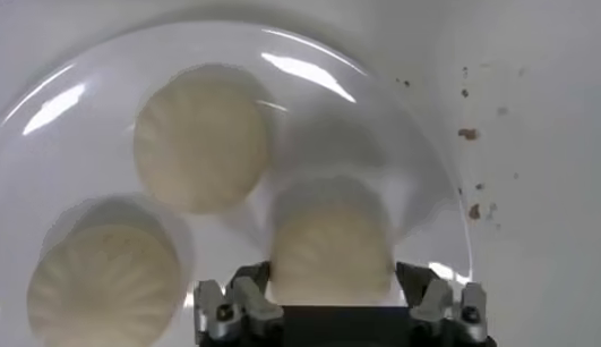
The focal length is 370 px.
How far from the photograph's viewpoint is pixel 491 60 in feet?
0.863

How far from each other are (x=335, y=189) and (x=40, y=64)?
204mm

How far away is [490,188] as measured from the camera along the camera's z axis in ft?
0.858

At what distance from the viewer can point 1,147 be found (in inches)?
8.56

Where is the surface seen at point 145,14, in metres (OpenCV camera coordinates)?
(-0.101, -0.103, 0.247)

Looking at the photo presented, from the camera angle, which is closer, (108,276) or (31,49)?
(108,276)

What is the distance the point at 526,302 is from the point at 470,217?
0.076 meters

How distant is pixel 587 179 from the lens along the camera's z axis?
264mm

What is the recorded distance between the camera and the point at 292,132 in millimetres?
246

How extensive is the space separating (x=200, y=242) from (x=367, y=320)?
0.130 metres

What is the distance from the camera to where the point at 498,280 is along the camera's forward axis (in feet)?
0.852

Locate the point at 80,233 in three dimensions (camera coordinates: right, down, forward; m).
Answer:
(-0.126, 0.034, 0.217)

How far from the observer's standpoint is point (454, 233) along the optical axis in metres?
0.238

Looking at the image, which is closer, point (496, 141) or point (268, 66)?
point (268, 66)

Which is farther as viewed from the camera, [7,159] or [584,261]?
[584,261]

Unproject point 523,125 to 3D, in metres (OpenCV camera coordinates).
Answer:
(0.163, -0.035, 0.264)

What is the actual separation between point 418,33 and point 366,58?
0.042 m

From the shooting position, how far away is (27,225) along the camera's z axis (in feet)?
0.748

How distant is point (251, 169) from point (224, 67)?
0.066 m

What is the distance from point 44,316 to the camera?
19.9 cm

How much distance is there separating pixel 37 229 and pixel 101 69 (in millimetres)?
104
